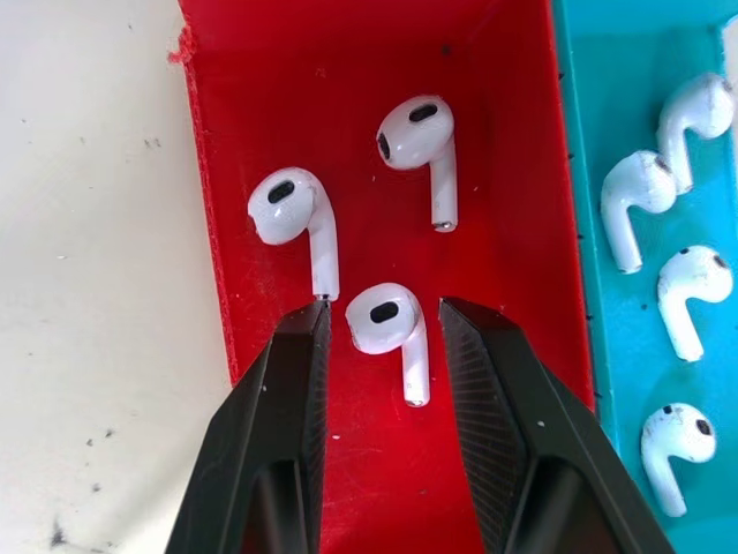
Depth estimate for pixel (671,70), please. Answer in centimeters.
~13.7 cm
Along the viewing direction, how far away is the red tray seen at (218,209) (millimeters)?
~119 mm
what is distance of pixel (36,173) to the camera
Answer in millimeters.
~117 mm
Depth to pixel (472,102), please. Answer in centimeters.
~13.0 cm
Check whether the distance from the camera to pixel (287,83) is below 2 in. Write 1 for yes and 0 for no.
0
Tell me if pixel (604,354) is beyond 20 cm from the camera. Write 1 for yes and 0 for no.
0
